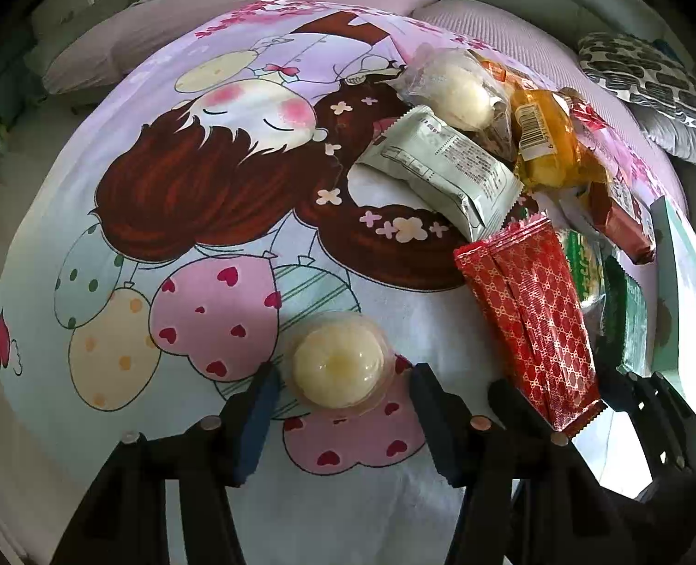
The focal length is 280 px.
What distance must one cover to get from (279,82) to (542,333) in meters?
0.222

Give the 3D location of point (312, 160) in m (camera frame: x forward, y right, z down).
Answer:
(0.149, -0.020, -0.069)

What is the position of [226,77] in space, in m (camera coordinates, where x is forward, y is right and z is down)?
(0.158, -0.089, -0.156)

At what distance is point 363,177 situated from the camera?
0.150 metres

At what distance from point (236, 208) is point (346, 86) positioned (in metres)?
0.125

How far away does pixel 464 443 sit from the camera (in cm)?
6.8

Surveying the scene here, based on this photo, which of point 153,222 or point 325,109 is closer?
point 153,222

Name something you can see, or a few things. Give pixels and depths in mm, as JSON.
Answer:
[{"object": "jelly", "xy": [339, 365], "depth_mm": 92}, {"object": "cloth", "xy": [112, 237], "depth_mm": 115}]

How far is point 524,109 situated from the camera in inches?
5.57

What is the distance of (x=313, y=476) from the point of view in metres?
0.098

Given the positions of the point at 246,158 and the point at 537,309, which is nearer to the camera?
the point at 537,309

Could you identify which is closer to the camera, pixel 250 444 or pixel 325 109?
pixel 250 444

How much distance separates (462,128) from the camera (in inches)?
6.47

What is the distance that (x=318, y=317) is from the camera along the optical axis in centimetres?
12.1

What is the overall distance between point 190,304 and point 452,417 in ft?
0.382

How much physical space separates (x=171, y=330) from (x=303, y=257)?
0.233 ft

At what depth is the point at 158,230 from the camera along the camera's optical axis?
12.1 cm

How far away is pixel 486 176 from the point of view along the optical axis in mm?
136
